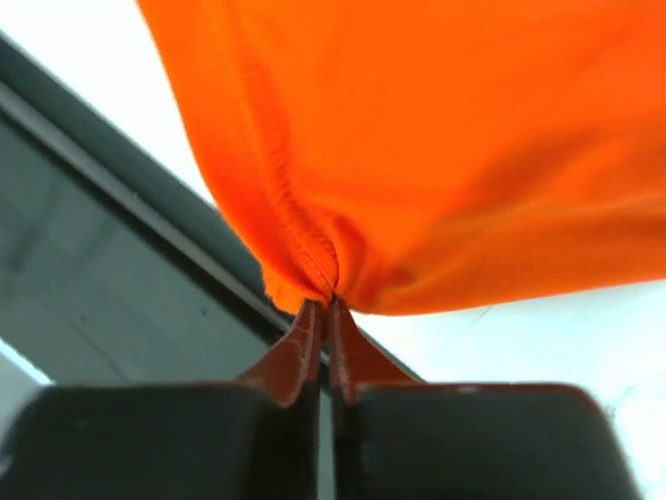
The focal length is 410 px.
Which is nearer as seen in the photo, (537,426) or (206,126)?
(537,426)

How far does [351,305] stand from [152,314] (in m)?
0.10

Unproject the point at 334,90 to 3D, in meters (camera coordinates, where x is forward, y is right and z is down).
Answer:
(0.129, 0.001, -0.051)

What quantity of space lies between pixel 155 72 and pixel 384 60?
0.09m

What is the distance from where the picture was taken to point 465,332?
0.510ft

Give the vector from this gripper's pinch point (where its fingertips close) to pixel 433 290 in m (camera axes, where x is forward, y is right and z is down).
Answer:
(-0.008, 0.037, -0.007)

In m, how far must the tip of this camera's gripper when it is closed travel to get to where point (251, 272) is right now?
0.04

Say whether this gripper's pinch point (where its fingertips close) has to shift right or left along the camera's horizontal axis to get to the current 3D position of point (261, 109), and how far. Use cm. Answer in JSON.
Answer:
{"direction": "left", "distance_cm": 2.2}

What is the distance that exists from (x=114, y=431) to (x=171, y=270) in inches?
6.25

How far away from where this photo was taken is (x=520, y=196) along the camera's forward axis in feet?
0.41

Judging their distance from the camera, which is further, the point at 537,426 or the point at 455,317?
the point at 455,317

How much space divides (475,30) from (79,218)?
178 millimetres

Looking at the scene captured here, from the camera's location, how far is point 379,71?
12.4cm

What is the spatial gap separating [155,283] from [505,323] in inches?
5.90

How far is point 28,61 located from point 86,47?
0.03 m

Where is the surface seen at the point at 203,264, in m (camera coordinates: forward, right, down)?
(0.178, -0.056, 0.006)

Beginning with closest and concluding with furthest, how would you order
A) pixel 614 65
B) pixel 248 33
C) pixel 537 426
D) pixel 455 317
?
pixel 537 426 → pixel 614 65 → pixel 248 33 → pixel 455 317

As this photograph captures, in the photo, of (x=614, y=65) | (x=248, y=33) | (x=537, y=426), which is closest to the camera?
(x=537, y=426)

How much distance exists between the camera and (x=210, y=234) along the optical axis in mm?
172

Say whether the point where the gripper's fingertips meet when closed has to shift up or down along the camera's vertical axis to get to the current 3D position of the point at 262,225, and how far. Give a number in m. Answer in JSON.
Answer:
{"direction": "up", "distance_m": 0.030}

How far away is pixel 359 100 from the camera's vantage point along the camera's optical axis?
0.420ft

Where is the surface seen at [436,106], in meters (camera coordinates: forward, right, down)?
(0.125, 0.032, -0.044)

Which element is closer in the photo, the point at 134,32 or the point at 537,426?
the point at 537,426

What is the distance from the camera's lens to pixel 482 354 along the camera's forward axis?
0.16 metres

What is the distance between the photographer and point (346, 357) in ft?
0.30

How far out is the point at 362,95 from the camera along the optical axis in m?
0.13

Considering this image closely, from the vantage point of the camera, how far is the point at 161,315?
19.1 cm
